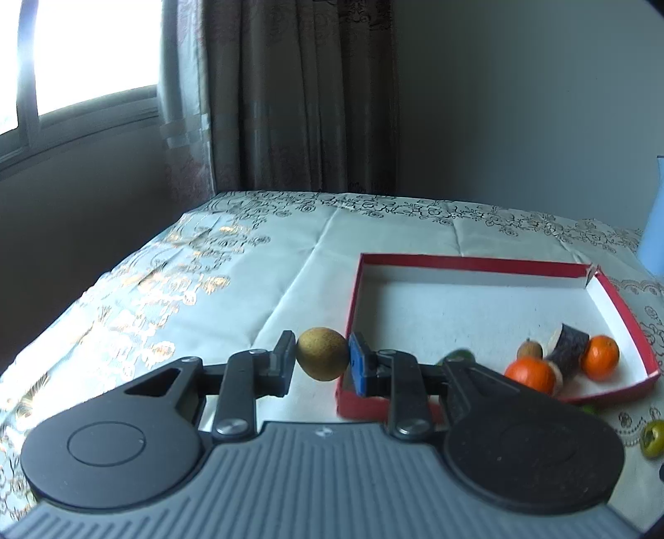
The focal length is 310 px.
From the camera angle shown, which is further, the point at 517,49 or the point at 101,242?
the point at 517,49

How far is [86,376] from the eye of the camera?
220mm

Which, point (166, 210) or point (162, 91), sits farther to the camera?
point (166, 210)

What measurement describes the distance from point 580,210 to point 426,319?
40.09 inches

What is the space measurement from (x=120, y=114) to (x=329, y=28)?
2.046ft

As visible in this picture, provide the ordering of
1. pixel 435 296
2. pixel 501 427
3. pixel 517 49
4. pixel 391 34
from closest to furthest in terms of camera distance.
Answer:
pixel 501 427 → pixel 435 296 → pixel 517 49 → pixel 391 34

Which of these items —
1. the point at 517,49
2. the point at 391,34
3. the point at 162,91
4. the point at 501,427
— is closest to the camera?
the point at 501,427

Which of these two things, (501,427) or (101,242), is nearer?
(501,427)

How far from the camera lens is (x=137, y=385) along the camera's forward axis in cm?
7.5

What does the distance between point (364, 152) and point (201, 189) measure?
0.68 metres

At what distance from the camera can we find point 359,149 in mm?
1113

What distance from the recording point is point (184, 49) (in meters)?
0.53

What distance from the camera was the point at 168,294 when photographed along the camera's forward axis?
13.26 inches

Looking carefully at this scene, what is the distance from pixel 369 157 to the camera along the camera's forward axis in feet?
3.73

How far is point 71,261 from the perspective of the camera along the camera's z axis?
587 millimetres

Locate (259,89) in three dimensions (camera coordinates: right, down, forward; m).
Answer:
(-0.148, -0.399, 0.622)

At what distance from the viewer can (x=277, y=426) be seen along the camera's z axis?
0.202 feet

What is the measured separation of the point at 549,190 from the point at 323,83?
0.86 metres

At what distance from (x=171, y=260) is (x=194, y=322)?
155 mm

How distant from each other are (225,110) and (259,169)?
0.545 feet

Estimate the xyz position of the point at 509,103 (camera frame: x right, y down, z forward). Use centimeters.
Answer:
(66.0, -56.9, 84.7)

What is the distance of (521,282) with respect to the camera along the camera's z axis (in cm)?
31.5

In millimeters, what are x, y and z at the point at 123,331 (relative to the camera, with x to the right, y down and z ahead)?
(-218, 74, 280)
